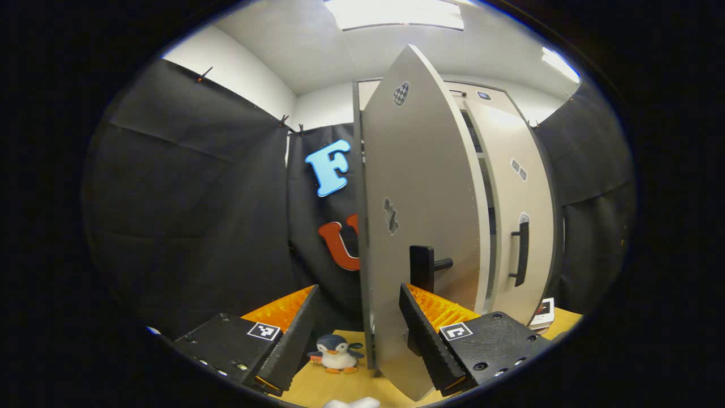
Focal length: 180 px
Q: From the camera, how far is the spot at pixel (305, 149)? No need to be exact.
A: roughly 99 centimetres
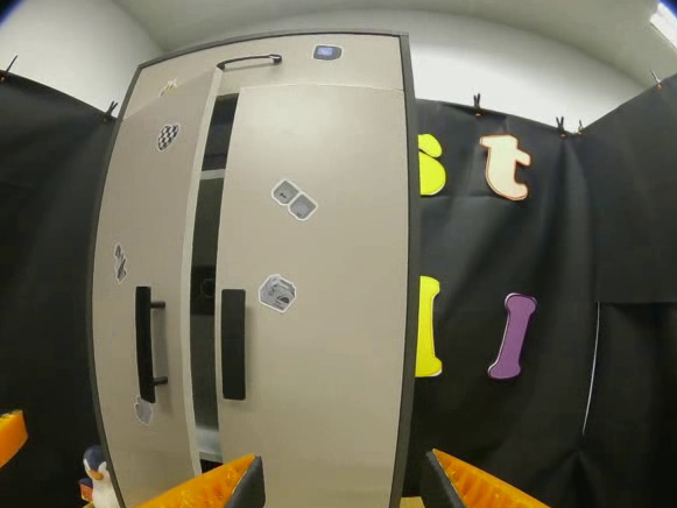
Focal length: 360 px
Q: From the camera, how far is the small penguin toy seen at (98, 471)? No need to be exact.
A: roughly 40 centimetres
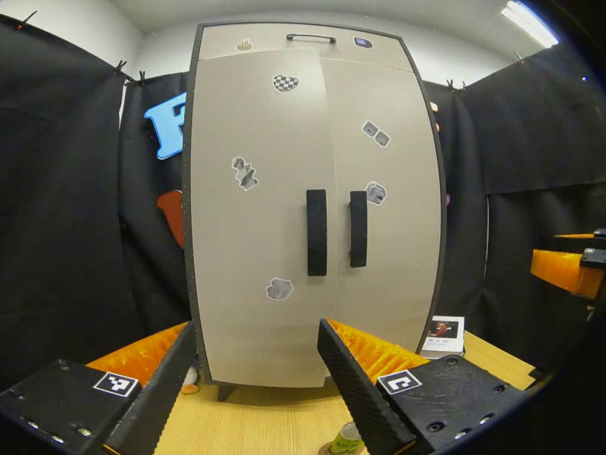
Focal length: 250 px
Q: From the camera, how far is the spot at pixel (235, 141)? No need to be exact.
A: roughly 38 centimetres
